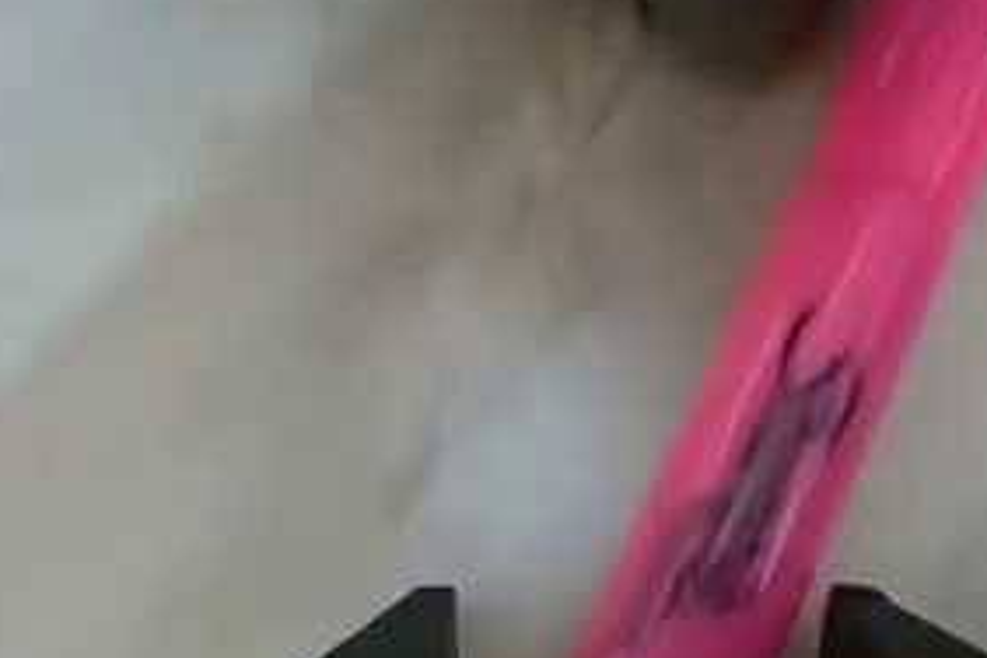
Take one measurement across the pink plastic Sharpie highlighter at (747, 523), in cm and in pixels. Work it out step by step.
Physical size ≈ 1.7 cm
Endpoints: (655, 482), (818, 555)
Apparent size = √((818 - 655)² + (555 - 482)²) = 179 px
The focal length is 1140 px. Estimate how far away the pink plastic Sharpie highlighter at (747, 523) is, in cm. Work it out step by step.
Depth = focal length × physical size / apparent size = 1140 × 1.7 / 179 = 10.8 cm
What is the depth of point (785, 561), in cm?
10.1
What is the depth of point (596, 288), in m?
0.12
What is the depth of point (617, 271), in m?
0.12
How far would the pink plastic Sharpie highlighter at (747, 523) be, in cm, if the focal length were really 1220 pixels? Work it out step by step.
Depth = focal length × physical size / apparent size = 1220 × 1.7 / 179 = 11.6 cm
